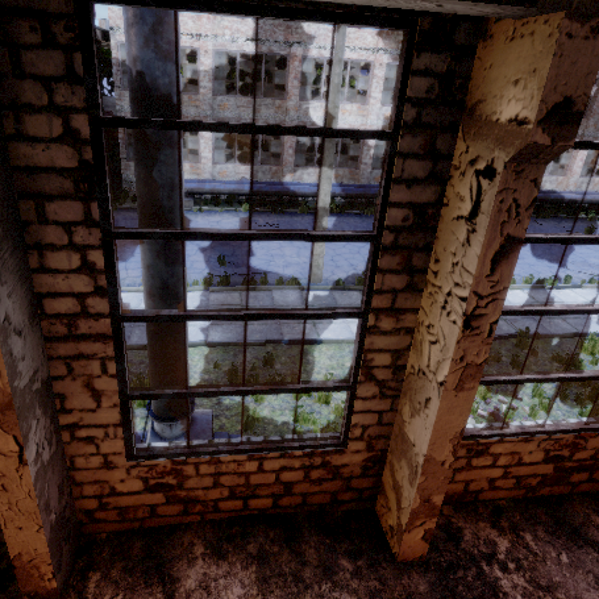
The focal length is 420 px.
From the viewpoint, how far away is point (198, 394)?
516 centimetres

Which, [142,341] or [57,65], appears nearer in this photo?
[57,65]

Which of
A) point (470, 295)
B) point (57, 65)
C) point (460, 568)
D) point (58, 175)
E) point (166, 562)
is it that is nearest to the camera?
point (57, 65)

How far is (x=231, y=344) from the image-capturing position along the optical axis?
35.6 ft

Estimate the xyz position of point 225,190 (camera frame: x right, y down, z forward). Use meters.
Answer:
(-3.81, -5.68, 20.96)

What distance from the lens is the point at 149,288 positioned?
18.0 feet

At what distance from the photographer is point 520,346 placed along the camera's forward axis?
1205 centimetres

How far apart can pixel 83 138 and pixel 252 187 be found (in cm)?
1821

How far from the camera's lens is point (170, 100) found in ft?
14.6

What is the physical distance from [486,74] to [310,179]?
20.6 m

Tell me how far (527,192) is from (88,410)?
5.13m

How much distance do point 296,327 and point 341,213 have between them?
11.9 m

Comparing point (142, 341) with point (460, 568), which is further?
point (142, 341)

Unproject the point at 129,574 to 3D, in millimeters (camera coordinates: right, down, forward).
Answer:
(-2142, 3401, 5502)

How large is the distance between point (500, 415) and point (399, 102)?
26.0ft

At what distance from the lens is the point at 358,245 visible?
1826cm

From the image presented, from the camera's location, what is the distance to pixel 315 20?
11.3 feet

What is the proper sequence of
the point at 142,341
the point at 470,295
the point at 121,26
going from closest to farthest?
the point at 470,295 < the point at 142,341 < the point at 121,26

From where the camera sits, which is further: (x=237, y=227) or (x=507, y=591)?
(x=237, y=227)

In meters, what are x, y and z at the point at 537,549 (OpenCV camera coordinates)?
(3.37, 3.51, 6.55)

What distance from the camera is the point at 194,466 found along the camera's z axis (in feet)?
18.6

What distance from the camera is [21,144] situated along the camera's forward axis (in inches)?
137

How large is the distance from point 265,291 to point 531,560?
938 centimetres
